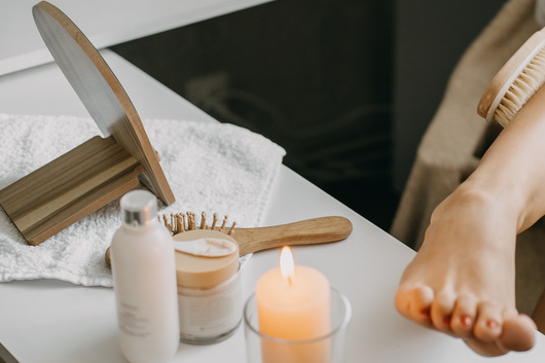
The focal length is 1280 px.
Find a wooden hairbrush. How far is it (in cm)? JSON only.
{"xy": [262, 233], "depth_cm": 116.6}
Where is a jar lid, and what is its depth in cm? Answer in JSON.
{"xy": [204, 263], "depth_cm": 104.3}
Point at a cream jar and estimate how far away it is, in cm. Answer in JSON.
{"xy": [207, 286], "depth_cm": 104.1}
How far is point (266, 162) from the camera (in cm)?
127.4
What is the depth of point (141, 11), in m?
1.513
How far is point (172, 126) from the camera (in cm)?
131.3
